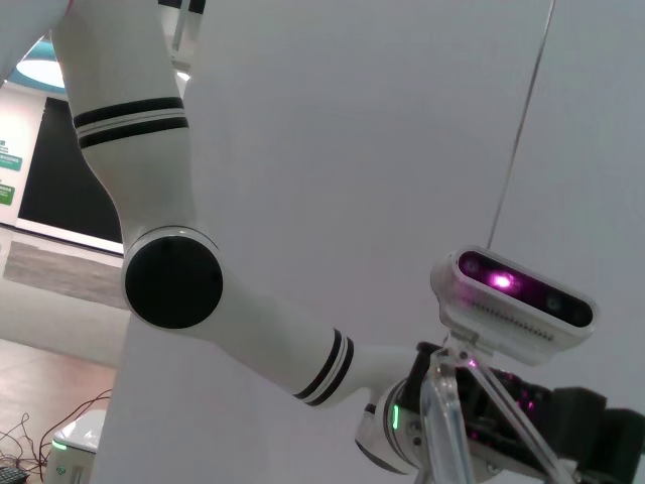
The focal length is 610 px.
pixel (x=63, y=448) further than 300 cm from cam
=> nope
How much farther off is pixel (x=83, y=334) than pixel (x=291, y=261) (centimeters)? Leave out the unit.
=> 230.0
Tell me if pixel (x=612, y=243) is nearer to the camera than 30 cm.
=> nope
